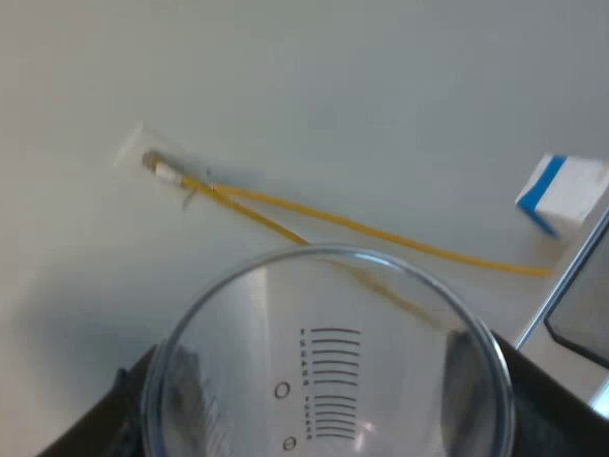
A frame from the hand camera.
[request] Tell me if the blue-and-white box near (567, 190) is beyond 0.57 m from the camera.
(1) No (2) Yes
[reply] (2) Yes
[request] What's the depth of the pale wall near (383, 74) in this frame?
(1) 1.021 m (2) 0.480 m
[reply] (1) 1.021 m
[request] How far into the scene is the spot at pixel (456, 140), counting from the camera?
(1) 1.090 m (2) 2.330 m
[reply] (1) 1.090 m
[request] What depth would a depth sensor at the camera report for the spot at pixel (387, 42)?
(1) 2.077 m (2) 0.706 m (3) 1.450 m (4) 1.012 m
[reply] (4) 1.012 m
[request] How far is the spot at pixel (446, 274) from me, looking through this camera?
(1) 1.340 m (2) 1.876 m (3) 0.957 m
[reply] (3) 0.957 m
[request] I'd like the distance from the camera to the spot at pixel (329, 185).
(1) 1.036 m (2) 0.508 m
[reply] (1) 1.036 m
